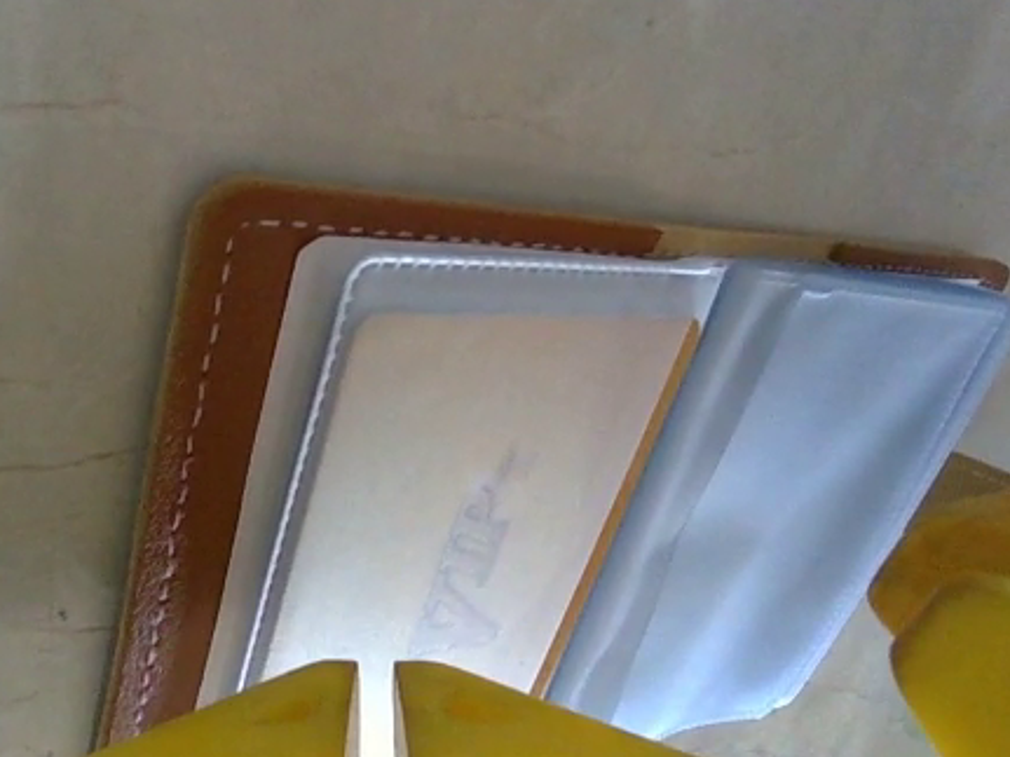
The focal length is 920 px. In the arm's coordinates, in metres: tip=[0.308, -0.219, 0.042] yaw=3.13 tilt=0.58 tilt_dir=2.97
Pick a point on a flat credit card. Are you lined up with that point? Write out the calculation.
Flat credit card: at (488, 500)
Where the gripper would land: (283, 591)
Error right in the image ~ 0.027 m
Error up in the image ~ 0.004 m
Image right, in the arm's axes = (cos(yaw), sin(yaw)) = (cos(3.13), sin(3.13)) = (-1.000, 0.012)
Image up, in the arm's axes = (-sin(yaw), cos(yaw)) = (-0.012, -1.000)
Move = error right * image right + error up * image up = 0.027 * (-1.000, 0.012) + 0.004 * (-0.012, -1.000) = (-0.027, -0.004) m
New position = tip + move = (0.308, -0.219) + (-0.027, -0.004) = (0.281, -0.223) m
Length of the move = sqrt((-0.027)**2 + (-0.004)**2) = 0.027 m
Lined up (within 0.02 m)? 0.027 >= 0.02, so no
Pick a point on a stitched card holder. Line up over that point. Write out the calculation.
Stitched card holder: at (176, 455)
Where the gripper would land: (283, 591)
Error right in the image ~ -0.010 m
Error up in the image ~ 0.023 m
Image right, in the arm's axes = (cos(yaw), sin(yaw)) = (cos(3.13), sin(3.13)) = (-1.000, 0.012)
Image up, in the arm's axes = (-sin(yaw), cos(yaw)) = (-0.012, -1.000)
Move = error right * image right + error up * image up = -0.010 * (-1.000, 0.012) + 0.023 * (-0.012, -1.000) = (0.010, -0.023) m
New position = tip + move = (0.308, -0.219) + (0.010, -0.023) = (0.318, -0.242) m
Length of the move = sqrt(0.010**2 + (-0.023)**2) = 0.025 m
Lined up before the move (within 0.02 m)? 0.025 >= 0.02, so no
